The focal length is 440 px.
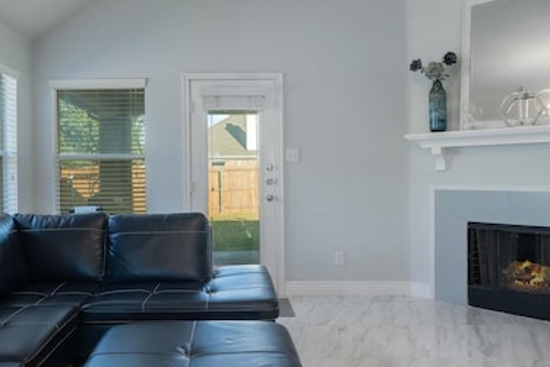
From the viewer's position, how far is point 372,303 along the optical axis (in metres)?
3.73

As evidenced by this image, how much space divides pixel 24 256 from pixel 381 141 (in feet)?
9.64

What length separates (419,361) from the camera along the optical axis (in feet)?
8.69

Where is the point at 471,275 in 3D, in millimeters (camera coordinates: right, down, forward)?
(1542, 726, 3670)

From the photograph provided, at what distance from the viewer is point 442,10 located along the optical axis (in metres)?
3.72

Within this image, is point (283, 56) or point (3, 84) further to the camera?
point (283, 56)

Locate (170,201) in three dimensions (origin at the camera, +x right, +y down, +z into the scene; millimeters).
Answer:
(-937, 153, 3816)

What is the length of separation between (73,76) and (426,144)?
121 inches

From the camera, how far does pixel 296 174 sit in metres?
3.90

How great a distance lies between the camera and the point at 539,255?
3.56 meters

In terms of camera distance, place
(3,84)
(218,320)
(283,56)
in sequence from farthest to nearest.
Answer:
(283,56) → (3,84) → (218,320)

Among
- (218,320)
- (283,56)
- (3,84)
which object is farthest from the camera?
(283,56)

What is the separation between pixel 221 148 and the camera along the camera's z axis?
12.7ft

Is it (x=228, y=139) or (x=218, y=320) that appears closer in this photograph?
(x=218, y=320)

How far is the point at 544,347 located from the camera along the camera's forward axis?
2.91m

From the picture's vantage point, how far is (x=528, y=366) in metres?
2.63

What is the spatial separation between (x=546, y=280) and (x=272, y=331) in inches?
101

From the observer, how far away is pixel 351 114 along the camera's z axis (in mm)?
3908

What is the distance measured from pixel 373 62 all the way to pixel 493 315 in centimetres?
222

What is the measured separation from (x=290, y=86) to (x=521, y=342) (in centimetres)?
250

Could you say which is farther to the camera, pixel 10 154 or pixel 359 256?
pixel 359 256

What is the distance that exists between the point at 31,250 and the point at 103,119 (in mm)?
1464

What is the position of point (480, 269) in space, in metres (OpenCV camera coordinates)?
(1.61, 0.68, 3.67)
